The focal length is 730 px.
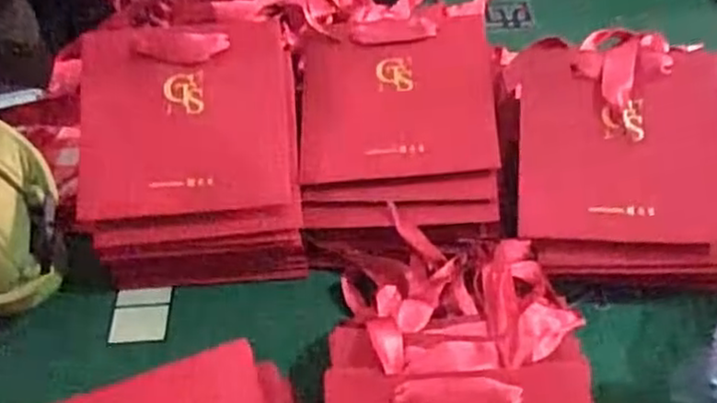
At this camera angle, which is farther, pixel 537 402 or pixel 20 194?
pixel 20 194

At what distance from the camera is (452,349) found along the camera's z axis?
0.40 metres

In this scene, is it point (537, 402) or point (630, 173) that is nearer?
point (537, 402)

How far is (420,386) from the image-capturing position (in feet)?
1.23

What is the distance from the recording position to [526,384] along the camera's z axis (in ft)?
1.22

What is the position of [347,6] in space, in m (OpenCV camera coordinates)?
(-0.010, -0.189, 0.712)

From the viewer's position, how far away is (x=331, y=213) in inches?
19.94

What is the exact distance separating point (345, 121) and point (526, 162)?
0.434 ft

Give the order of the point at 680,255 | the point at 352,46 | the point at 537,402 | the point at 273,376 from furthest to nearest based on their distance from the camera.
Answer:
the point at 352,46 > the point at 680,255 > the point at 273,376 > the point at 537,402

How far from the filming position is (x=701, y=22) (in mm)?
776

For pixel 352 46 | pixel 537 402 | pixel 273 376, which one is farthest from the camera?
pixel 352 46

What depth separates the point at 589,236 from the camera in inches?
18.86

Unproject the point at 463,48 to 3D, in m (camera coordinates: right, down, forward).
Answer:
(0.079, -0.115, 0.545)

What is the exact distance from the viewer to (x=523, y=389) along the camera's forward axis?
0.37 m

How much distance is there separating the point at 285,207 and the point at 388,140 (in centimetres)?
8.9

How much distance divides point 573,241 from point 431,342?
0.473ft

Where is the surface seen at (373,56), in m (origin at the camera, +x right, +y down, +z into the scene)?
(0.011, -0.108, 0.547)

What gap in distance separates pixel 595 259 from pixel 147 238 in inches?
12.07

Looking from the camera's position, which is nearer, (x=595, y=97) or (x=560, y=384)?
(x=560, y=384)

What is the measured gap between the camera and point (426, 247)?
0.49 meters

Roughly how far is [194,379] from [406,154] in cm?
21.3

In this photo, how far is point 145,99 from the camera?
510mm
